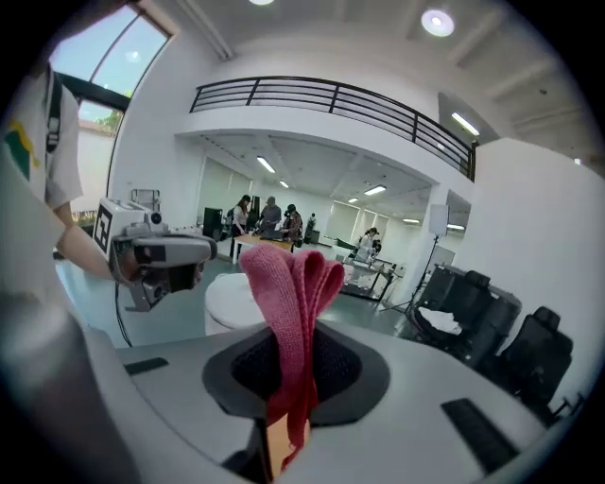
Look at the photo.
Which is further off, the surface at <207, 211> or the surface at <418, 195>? the surface at <207, 211>
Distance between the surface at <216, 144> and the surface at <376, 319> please 18.0 feet
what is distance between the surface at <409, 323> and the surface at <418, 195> 10.7 feet
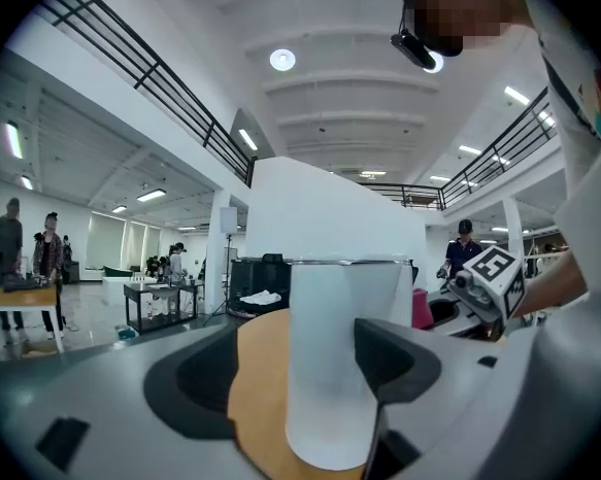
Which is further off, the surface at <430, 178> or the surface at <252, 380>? the surface at <430, 178>
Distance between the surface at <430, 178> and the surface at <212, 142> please 30.4 feet
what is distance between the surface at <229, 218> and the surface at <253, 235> 4.5 feet
